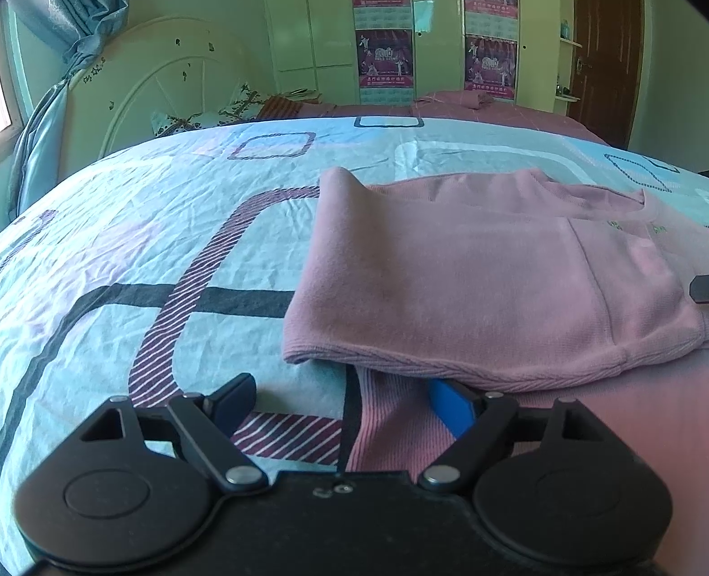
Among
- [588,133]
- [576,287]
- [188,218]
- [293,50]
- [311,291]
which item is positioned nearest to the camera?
[311,291]

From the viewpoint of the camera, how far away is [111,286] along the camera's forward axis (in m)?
0.215

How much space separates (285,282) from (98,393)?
140mm

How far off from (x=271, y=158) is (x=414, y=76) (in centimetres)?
220.8

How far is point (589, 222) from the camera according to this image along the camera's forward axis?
236 mm

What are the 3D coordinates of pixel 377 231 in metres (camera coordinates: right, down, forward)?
(0.015, -0.038, 0.225)

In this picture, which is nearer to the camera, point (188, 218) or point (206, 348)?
point (206, 348)

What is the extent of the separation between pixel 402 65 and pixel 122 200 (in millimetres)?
2309

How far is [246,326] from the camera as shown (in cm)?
18.6

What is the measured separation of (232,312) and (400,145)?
0.316 metres

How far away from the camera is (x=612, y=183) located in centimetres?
33.4

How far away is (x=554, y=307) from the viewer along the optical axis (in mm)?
177

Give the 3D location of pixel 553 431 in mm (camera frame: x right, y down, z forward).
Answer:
(52, 37, 71)

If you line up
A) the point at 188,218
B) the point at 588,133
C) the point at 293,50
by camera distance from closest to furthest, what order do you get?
the point at 188,218 → the point at 588,133 → the point at 293,50

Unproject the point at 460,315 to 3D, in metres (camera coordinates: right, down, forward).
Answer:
(0.058, 0.015, 0.178)

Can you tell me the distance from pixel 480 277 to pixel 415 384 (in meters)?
0.092

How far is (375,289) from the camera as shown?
0.177 metres

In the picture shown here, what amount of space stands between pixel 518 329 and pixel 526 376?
1.42 inches

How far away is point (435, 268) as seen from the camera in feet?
0.675

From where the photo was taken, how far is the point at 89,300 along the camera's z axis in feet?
0.670

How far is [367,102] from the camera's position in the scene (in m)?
2.207

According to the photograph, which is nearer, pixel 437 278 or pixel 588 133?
pixel 437 278

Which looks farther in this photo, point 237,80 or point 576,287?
point 237,80
